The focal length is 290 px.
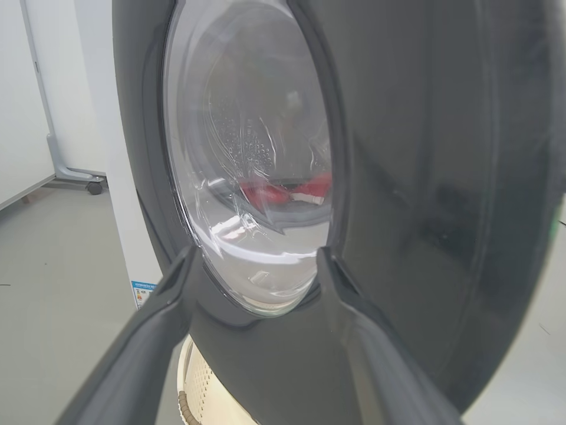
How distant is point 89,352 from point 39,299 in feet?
0.769

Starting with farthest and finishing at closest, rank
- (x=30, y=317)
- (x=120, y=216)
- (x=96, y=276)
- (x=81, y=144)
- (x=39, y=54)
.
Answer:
1. (x=81, y=144)
2. (x=39, y=54)
3. (x=96, y=276)
4. (x=30, y=317)
5. (x=120, y=216)

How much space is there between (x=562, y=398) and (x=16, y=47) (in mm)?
1751

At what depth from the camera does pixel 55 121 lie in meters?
1.054

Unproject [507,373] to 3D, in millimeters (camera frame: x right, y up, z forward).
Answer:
(501, -357, 631)

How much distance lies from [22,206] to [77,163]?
26.5cm

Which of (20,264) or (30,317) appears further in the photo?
(20,264)

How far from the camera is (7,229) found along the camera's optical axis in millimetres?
876

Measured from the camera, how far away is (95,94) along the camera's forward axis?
0.402 metres

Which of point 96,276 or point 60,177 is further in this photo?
point 60,177

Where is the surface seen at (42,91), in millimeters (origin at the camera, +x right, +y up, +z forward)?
(-881, 447, 991)

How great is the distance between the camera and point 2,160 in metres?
0.877

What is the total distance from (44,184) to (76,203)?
0.161 meters

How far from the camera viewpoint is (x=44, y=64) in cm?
95.6

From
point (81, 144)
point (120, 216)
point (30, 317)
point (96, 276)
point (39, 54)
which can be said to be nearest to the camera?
point (120, 216)

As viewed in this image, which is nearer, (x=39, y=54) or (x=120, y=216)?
(x=120, y=216)

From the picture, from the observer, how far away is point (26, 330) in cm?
56.8

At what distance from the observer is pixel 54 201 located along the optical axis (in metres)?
1.069

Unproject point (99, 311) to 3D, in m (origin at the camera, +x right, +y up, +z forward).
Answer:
(-0.438, -0.238, 0.644)

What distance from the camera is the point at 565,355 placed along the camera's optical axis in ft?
2.263

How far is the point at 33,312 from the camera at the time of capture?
613mm

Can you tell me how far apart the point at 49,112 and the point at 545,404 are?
1.694 metres

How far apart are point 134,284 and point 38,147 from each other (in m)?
0.860
